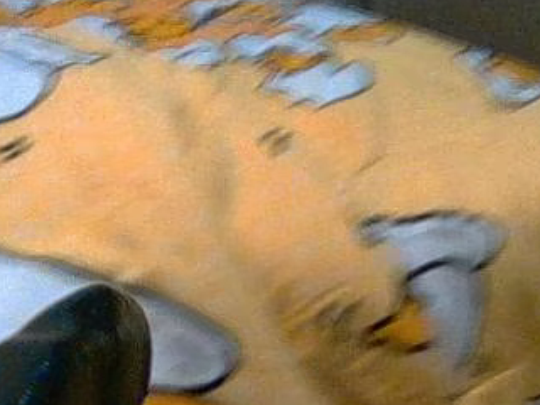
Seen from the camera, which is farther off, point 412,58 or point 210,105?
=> point 412,58
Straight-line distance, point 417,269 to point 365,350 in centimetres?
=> 9.2
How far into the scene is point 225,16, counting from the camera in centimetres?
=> 97.8
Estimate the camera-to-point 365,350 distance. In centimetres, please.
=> 45.4
